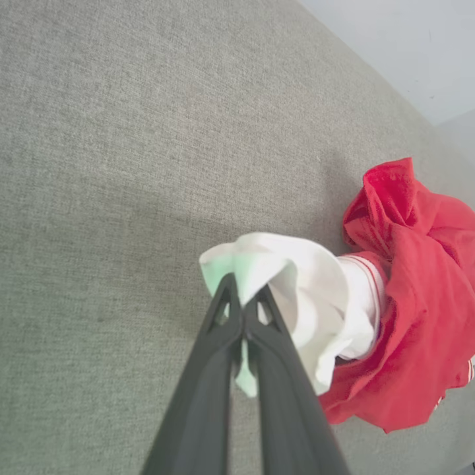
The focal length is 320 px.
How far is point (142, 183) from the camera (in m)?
0.169
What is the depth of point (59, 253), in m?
0.142
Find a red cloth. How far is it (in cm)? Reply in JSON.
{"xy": [432, 351], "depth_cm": 19.4}
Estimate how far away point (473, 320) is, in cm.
21.7
